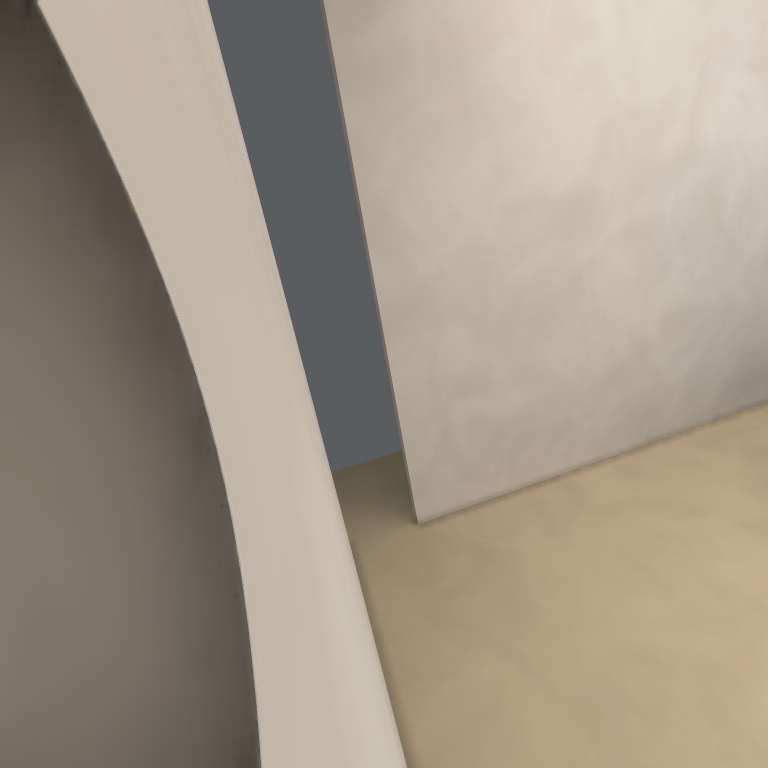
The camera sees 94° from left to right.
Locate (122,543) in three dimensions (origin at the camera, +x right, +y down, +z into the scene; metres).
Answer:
(-0.067, 0.041, 0.091)

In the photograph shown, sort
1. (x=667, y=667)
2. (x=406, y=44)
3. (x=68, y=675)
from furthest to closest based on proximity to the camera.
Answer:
(x=406, y=44)
(x=667, y=667)
(x=68, y=675)

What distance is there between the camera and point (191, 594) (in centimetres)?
12.0

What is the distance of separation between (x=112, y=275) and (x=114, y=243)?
0.057 feet

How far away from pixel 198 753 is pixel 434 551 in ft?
5.49

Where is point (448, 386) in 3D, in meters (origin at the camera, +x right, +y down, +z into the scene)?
(0.295, 0.011, 1.628)

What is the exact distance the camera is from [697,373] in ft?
6.68

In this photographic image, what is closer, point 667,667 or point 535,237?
point 667,667

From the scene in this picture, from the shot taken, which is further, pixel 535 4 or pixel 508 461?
pixel 508 461

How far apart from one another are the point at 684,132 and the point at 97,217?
2335 mm

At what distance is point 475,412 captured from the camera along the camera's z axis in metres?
1.71

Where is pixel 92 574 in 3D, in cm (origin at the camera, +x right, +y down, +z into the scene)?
(-6.4, 4.2, 7.8)

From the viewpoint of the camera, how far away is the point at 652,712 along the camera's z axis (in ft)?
3.16

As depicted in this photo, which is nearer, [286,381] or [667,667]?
[286,381]

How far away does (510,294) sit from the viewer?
158.7 centimetres

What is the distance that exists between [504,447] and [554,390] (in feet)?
1.25

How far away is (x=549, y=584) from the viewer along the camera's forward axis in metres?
1.36

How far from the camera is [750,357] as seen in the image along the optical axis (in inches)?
83.36

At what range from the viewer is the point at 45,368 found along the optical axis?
0.08m

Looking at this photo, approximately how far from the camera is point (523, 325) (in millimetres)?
1647

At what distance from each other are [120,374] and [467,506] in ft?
6.30

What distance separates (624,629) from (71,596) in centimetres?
158.6

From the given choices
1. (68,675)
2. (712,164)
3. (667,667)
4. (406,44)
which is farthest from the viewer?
(712,164)
